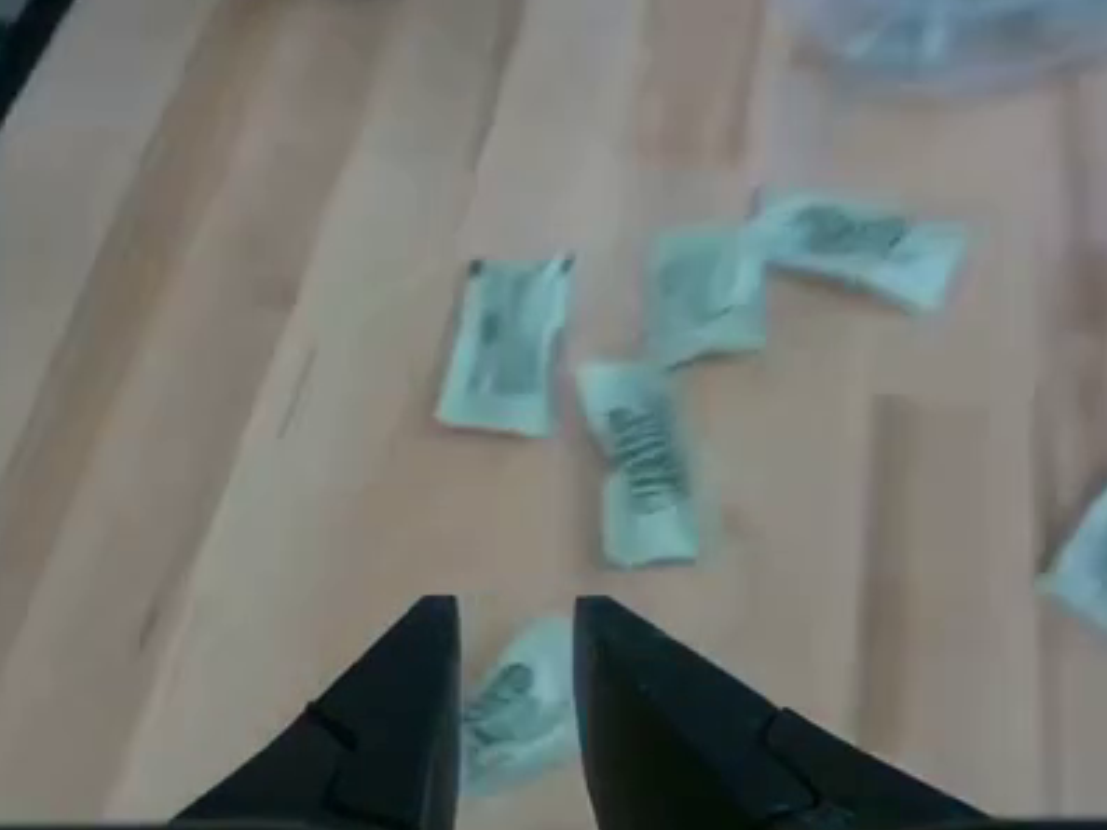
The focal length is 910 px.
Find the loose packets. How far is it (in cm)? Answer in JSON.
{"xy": [644, 459], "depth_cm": 25.2}
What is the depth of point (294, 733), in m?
0.07
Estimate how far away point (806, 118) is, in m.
0.30
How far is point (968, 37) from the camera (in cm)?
30.9
